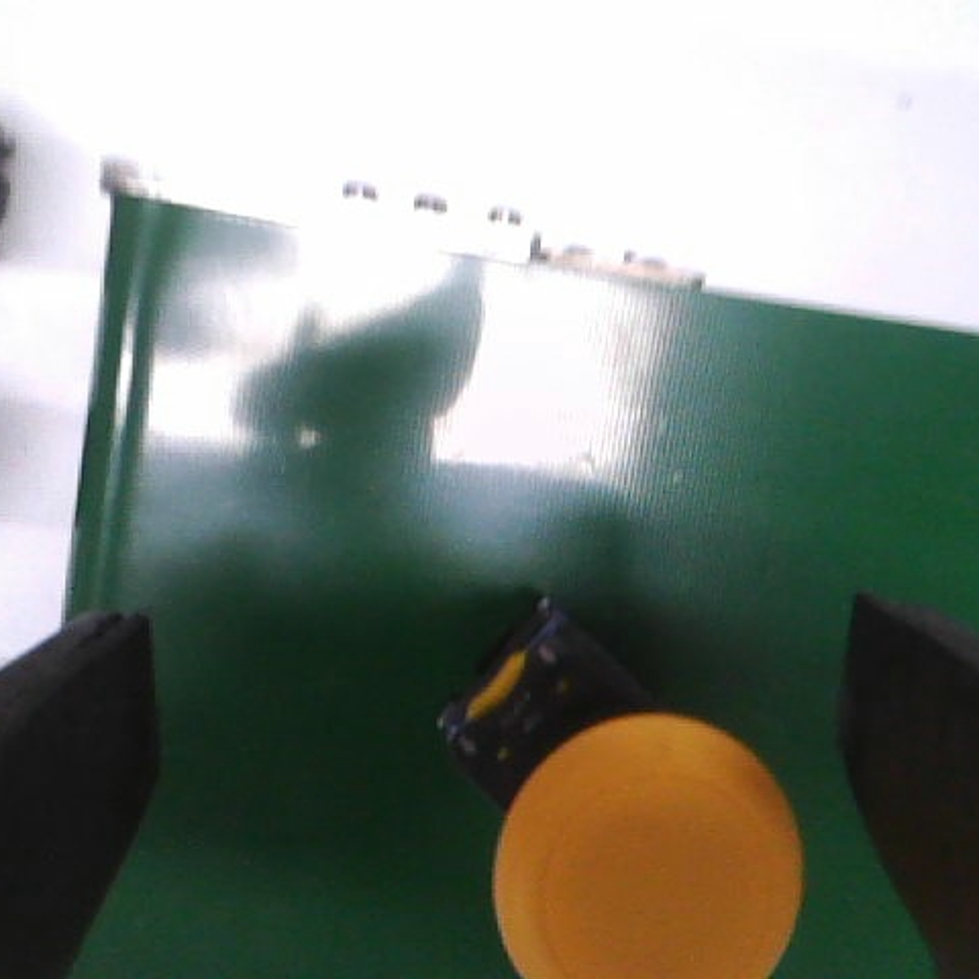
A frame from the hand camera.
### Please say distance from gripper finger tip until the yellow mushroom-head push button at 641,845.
approximately 2.0 centimeters

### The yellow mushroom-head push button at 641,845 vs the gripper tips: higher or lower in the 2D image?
lower

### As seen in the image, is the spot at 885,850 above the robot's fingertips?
no

